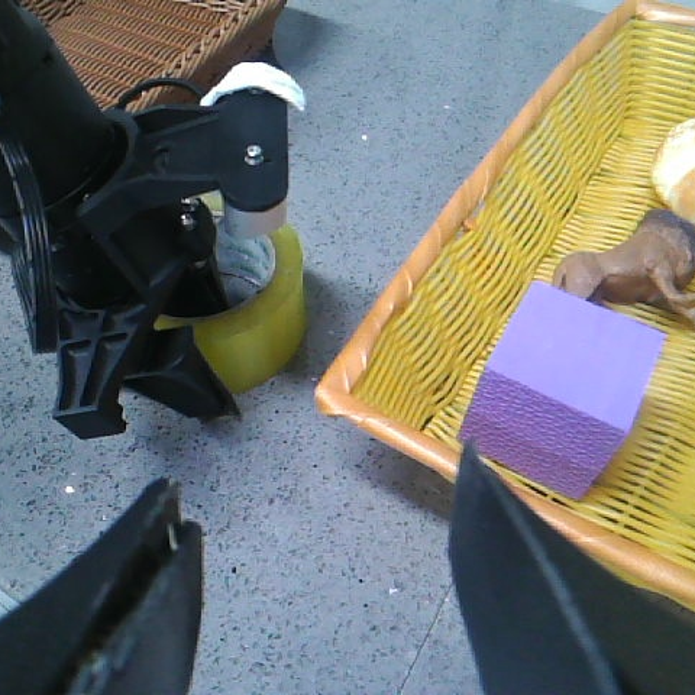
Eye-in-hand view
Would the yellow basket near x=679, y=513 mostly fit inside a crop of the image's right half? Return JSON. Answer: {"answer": "yes"}
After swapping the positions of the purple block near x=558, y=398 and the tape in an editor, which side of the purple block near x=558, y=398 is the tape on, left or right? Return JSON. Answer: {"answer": "right"}
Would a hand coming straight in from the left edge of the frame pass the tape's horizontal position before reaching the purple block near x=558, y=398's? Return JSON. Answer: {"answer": "yes"}
